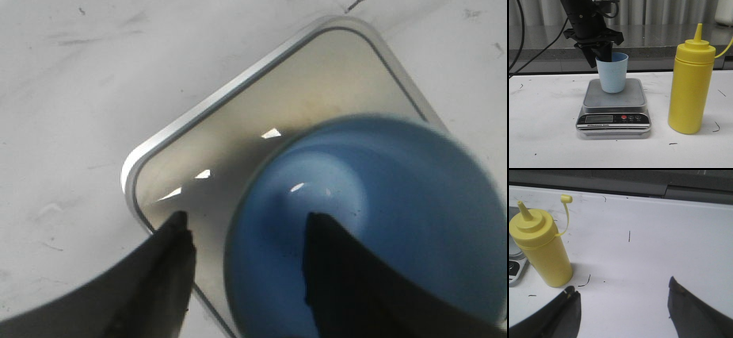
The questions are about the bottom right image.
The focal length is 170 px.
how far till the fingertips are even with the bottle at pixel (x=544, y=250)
14.2 cm
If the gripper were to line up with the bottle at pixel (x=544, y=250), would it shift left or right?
left
